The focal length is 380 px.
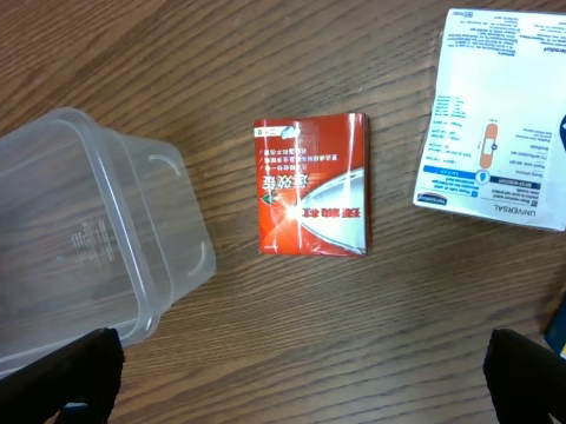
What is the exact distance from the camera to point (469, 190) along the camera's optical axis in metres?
0.202

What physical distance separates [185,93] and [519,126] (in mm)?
225

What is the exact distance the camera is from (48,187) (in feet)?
1.126

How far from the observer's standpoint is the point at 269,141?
241mm

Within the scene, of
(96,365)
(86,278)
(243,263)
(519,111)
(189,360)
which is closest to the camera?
(96,365)

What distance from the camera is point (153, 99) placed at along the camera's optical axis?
0.302m

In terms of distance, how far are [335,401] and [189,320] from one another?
0.130 metres

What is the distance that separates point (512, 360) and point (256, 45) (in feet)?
0.828

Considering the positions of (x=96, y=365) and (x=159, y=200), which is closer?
(x=96, y=365)

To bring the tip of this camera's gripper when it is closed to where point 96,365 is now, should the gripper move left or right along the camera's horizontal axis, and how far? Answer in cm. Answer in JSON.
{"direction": "left", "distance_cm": 4.5}

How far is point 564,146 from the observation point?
0.625 feet

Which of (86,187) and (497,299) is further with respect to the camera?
(86,187)

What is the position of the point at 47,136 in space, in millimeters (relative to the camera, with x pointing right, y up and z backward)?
(-136, 44, -226)

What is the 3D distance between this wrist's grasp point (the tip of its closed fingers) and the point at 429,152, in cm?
15.0

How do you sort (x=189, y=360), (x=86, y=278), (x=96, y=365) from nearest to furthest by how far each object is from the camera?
1. (x=96, y=365)
2. (x=189, y=360)
3. (x=86, y=278)

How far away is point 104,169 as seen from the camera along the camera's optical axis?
20.2 cm

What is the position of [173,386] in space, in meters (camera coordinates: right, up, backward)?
(-0.091, -0.148, -0.325)

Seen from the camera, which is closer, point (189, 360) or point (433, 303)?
point (433, 303)

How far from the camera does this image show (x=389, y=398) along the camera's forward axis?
26.8 centimetres

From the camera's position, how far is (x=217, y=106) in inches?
11.25

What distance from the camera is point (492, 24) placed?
0.191 m

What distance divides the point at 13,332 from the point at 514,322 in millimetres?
433

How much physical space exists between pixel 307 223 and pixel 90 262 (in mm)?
209

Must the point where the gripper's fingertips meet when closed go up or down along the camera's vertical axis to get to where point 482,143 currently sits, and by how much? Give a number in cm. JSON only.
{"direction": "up", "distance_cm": 7.1}

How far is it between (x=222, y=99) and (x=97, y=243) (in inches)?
6.52

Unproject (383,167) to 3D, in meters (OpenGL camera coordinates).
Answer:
(0.068, 0.030, -0.253)

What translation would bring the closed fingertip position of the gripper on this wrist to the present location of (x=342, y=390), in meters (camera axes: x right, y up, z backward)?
(0.040, -0.097, -0.184)
